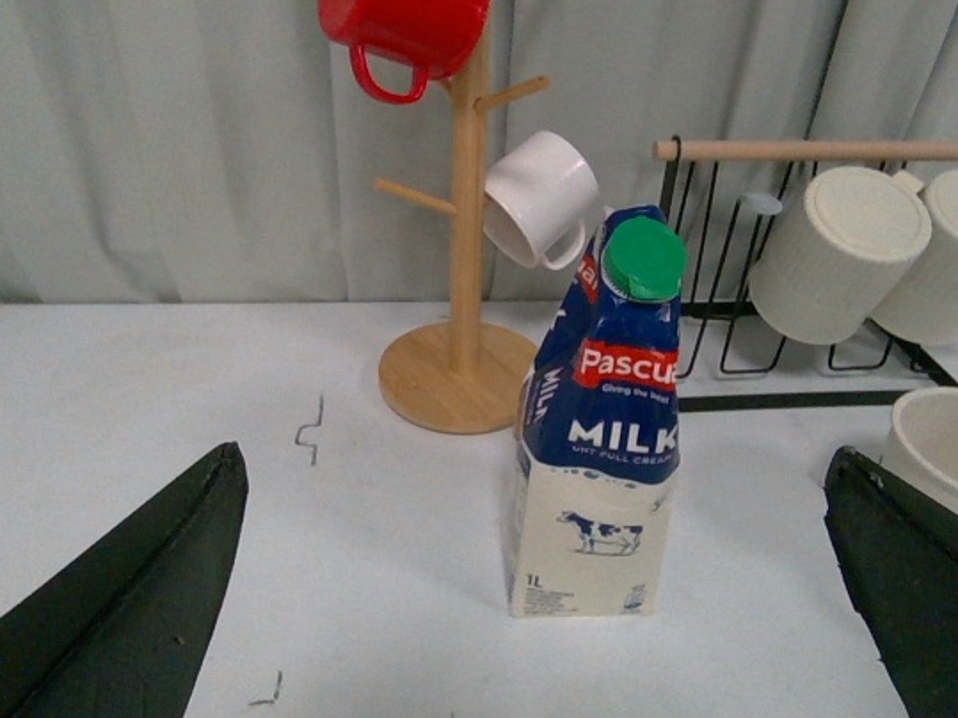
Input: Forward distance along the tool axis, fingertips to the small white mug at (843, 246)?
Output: Roughly 29.0 cm.
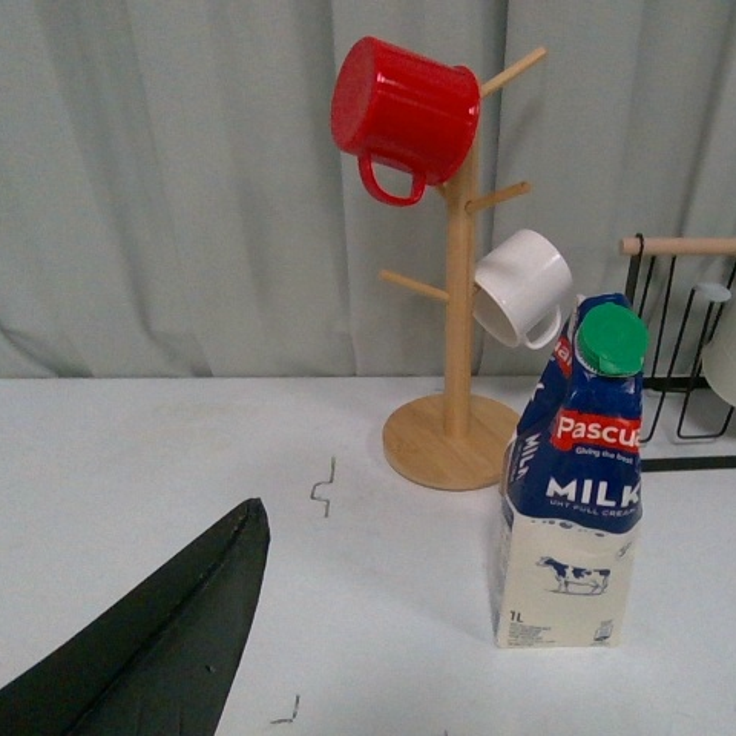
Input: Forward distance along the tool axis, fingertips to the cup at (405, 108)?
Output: Roughly 29.6 cm.
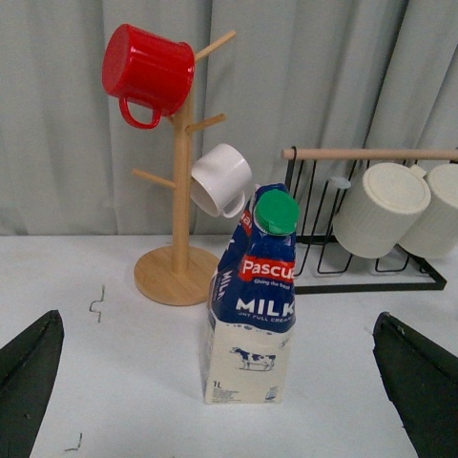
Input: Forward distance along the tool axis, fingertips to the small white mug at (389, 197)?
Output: Roughly 29.8 cm.
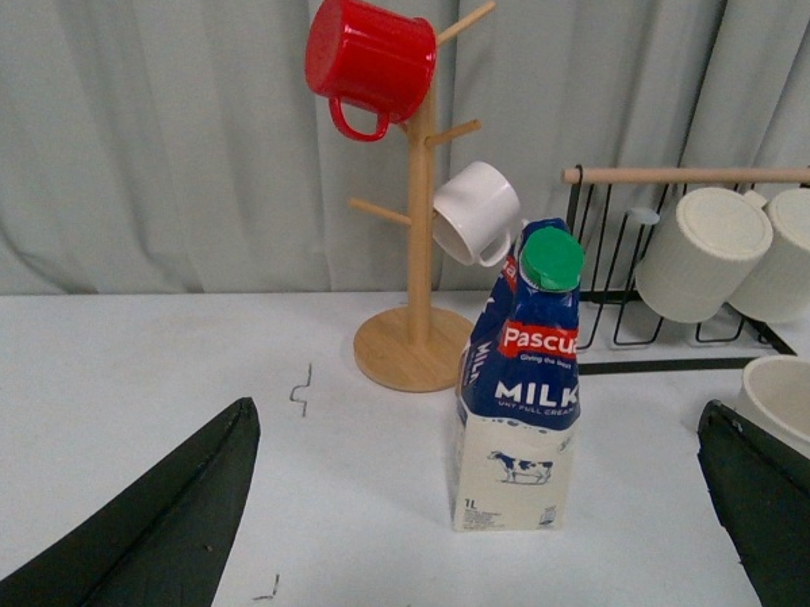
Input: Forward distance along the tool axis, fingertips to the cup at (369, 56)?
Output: Roughly 29.5 cm.
